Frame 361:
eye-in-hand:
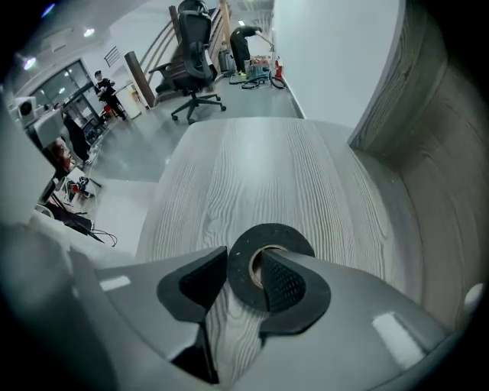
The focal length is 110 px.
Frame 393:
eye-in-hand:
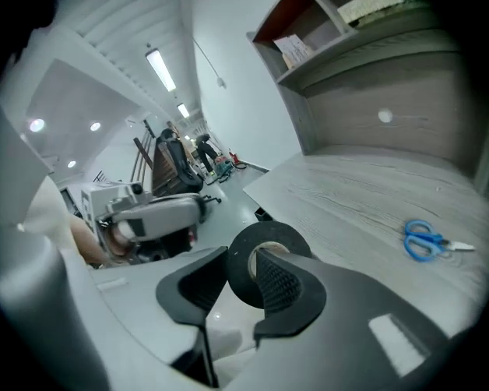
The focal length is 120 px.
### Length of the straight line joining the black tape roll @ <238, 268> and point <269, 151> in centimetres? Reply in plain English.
Estimated: 126.3 cm.

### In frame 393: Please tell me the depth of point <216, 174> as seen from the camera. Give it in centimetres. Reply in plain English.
Around 286.0 cm.

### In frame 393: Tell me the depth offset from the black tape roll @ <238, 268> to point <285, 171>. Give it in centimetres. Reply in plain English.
About 36.6 cm.

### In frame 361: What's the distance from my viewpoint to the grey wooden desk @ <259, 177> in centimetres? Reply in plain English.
14.3 cm, roughly.

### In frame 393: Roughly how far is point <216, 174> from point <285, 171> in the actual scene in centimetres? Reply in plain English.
That's roughly 258.6 cm.

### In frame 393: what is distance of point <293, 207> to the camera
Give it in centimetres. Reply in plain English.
Close to 28.5 cm.

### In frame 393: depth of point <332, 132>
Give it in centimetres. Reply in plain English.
About 40.9 cm from the camera.

